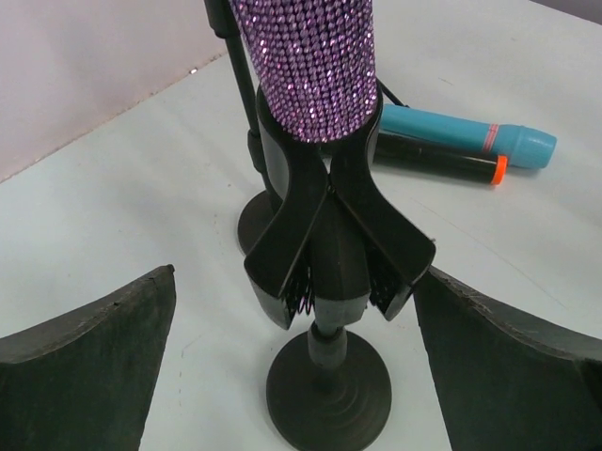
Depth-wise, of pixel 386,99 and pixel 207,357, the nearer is pixel 207,357.
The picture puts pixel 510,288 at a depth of 39 centimetres.
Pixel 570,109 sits 51 centimetres from the camera.
